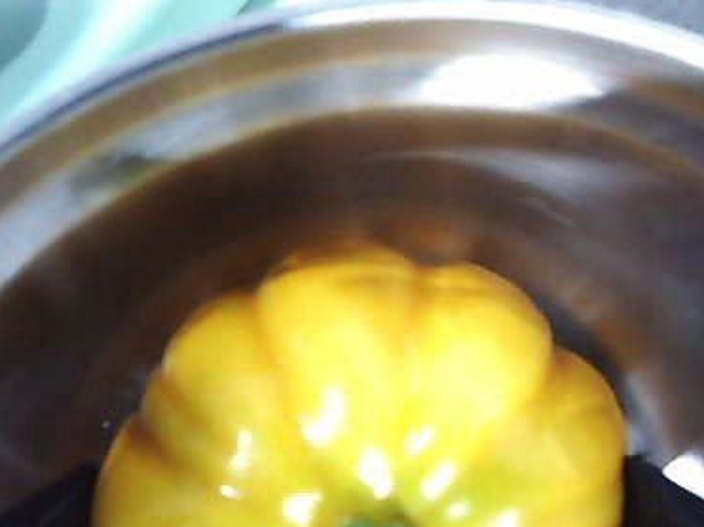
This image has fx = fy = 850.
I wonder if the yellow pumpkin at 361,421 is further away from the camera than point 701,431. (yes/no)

No

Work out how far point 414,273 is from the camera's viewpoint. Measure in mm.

Around 115 mm

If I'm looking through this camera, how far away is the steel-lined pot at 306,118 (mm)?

Around 100 mm

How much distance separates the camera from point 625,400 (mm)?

Around 151 mm

